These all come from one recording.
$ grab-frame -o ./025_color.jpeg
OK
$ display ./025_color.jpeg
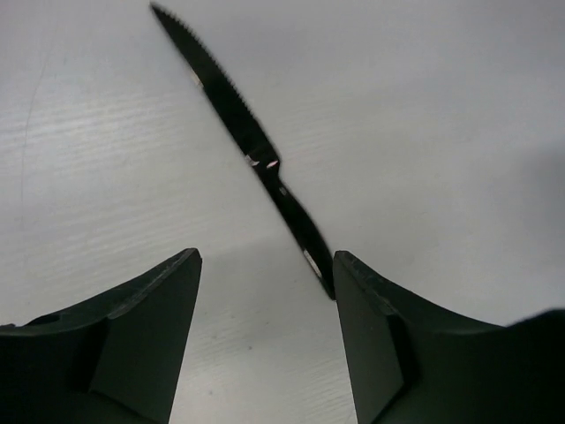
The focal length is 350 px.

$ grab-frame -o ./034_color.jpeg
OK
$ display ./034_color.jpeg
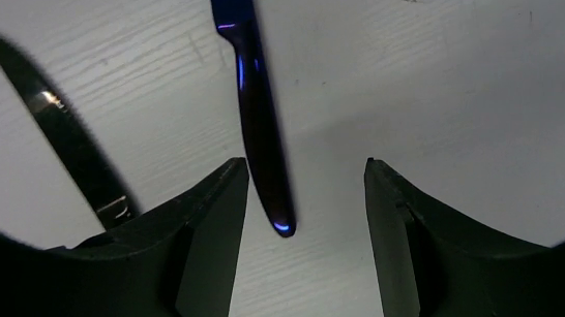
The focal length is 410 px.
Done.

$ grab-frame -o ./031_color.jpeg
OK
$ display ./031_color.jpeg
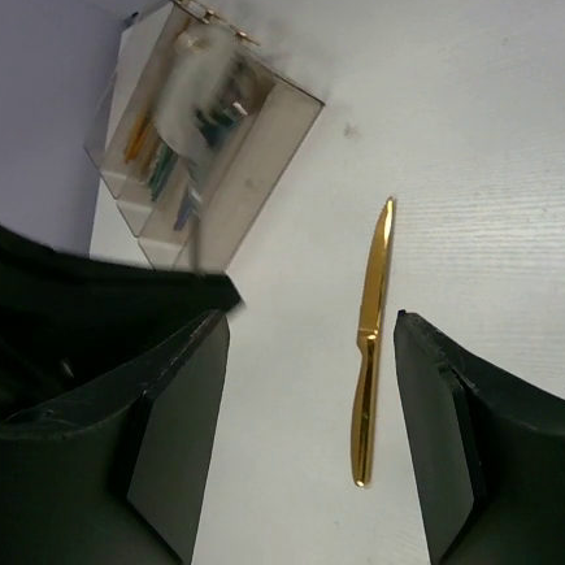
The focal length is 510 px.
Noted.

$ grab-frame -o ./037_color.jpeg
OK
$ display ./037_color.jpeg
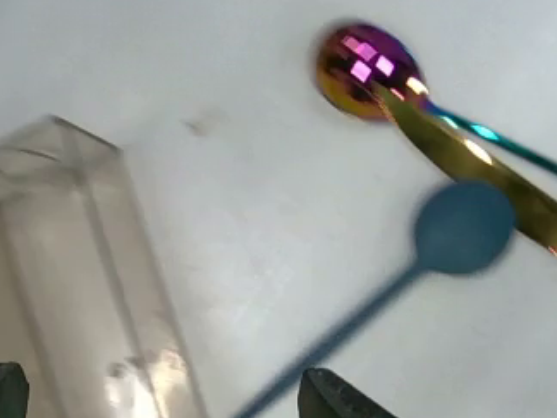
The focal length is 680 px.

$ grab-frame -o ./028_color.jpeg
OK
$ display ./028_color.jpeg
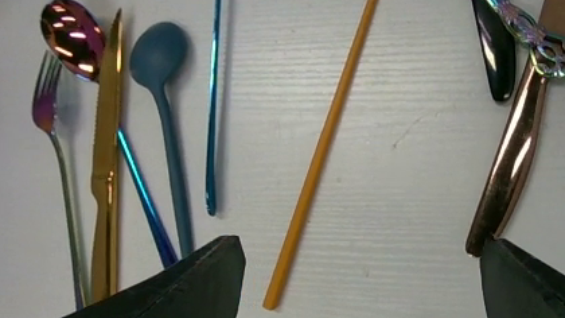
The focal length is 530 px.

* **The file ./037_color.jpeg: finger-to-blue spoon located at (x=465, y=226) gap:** 207 mm
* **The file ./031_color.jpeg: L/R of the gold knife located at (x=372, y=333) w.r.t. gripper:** right
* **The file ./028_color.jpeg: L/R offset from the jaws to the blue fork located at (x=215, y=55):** left by 86 mm
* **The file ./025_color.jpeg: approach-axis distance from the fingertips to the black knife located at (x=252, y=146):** 92 mm
